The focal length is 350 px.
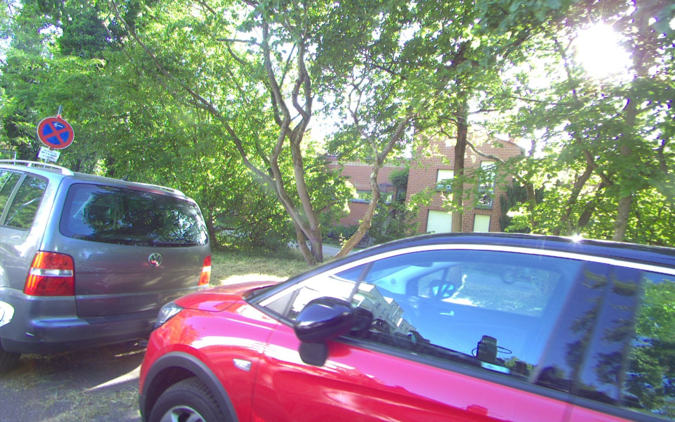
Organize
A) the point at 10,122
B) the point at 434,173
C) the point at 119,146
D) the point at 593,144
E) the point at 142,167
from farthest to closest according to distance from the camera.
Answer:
the point at 434,173, the point at 10,122, the point at 142,167, the point at 119,146, the point at 593,144

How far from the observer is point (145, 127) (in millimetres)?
8250

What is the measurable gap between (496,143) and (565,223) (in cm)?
546

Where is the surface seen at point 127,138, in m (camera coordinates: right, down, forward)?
(-5.28, -1.97, 8.65)

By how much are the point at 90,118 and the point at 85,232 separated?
228 inches

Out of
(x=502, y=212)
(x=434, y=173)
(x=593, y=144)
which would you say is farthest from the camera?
(x=434, y=173)

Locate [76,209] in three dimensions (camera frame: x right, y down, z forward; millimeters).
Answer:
(-1992, -81, 2627)

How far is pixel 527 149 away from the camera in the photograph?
4.63 m

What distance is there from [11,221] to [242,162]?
6.83 meters

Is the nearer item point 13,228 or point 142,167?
point 13,228

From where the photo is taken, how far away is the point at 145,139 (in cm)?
793

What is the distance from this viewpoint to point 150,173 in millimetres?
8460

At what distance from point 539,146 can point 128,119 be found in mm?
8475

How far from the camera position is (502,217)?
17795 mm

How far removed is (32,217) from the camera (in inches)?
101

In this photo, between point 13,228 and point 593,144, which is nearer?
point 13,228

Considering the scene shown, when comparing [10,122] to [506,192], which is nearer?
[506,192]

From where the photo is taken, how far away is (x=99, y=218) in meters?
2.73

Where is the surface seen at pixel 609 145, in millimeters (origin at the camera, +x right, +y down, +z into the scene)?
(2962, -793, 3807)

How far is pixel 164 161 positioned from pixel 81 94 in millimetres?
2326

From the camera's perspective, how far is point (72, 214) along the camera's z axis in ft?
8.62

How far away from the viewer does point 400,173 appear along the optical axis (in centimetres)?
2140

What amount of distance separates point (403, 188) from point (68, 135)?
1726 cm
